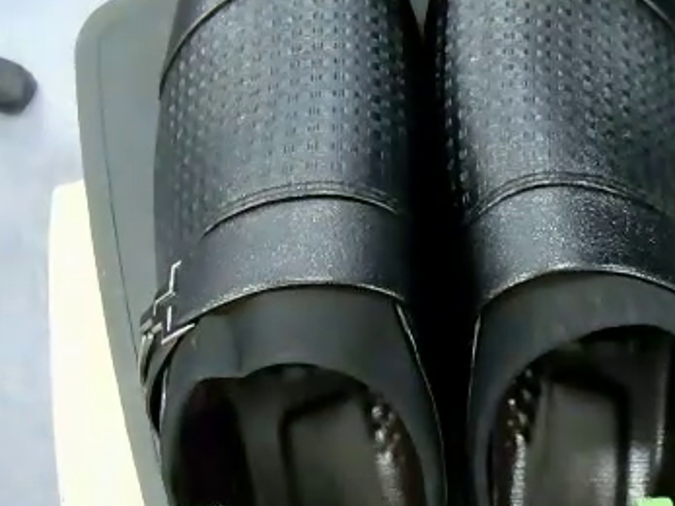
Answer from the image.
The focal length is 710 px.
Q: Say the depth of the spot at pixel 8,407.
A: 128.3 cm
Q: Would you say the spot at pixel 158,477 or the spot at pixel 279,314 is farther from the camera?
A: The spot at pixel 158,477
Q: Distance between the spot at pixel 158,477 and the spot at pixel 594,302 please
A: 18.3 cm
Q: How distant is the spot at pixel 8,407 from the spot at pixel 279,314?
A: 134.2 cm
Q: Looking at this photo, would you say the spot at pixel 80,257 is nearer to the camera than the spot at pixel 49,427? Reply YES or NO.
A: YES
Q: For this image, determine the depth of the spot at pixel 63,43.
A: 143.2 cm
